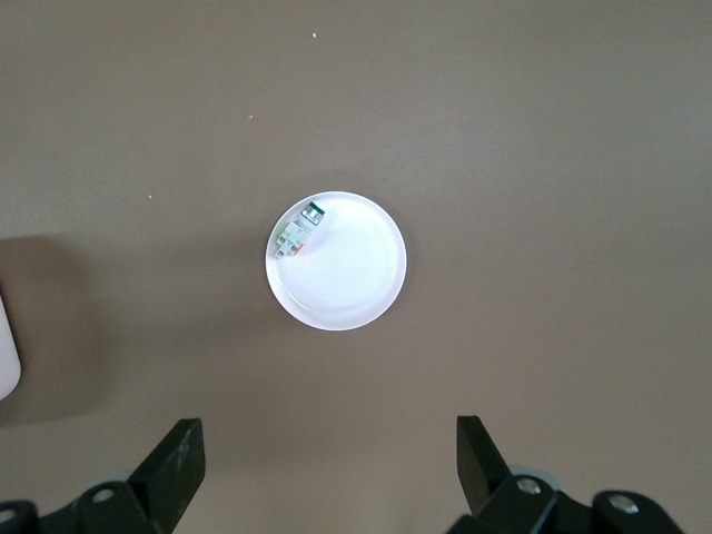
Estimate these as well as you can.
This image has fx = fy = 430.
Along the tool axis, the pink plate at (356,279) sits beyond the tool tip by 0.424 metres.
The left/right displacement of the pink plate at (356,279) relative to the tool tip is 0.012 metres to the right.
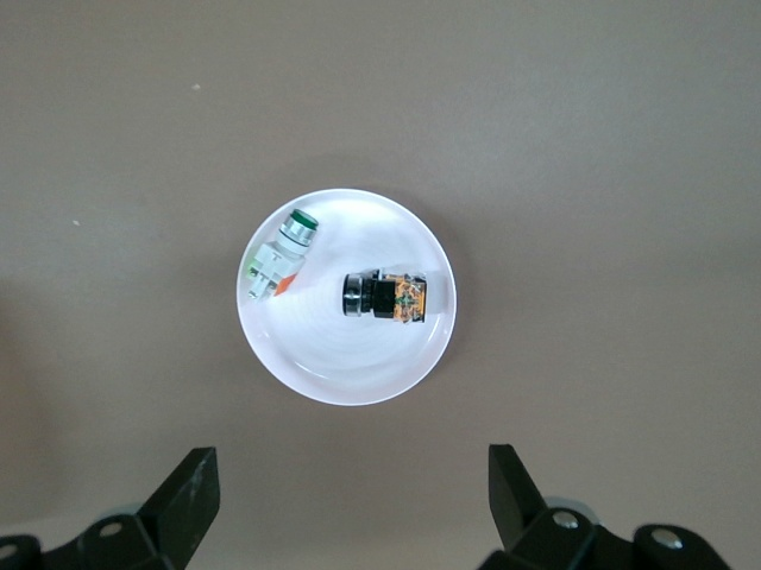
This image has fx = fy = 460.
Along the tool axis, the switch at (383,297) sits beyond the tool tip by 0.208 metres.
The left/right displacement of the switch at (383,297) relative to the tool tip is 0.013 metres to the right.
